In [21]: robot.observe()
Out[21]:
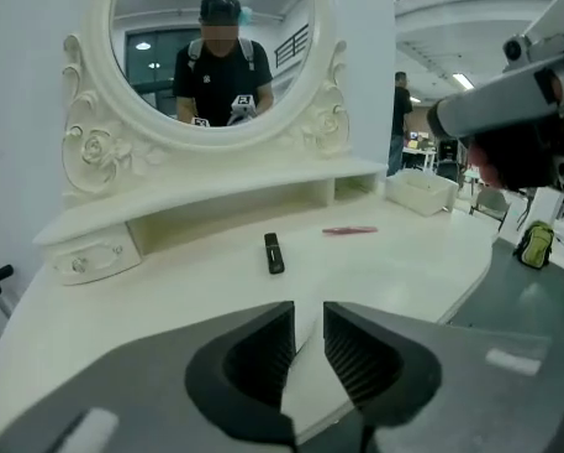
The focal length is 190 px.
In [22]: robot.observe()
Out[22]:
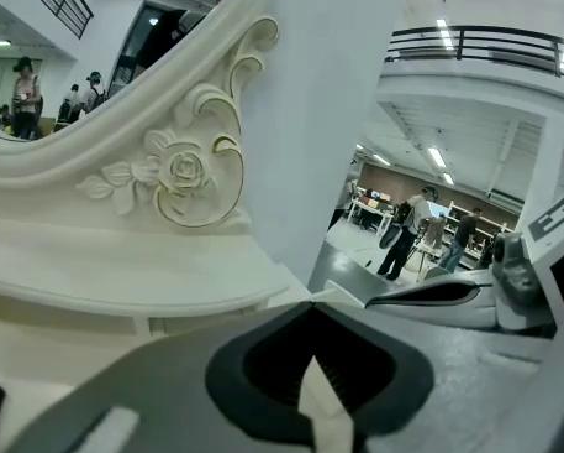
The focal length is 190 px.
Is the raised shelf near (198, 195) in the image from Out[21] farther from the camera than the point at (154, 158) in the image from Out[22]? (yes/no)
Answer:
Yes.
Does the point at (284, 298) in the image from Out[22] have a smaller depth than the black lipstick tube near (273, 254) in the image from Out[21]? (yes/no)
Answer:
No.
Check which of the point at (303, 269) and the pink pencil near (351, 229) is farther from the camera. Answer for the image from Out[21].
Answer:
The pink pencil near (351, 229).
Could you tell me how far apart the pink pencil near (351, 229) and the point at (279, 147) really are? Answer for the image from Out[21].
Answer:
About 248 mm.
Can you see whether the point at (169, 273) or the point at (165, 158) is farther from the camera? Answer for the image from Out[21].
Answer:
The point at (165, 158).
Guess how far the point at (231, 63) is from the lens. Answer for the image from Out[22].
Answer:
About 186 mm.
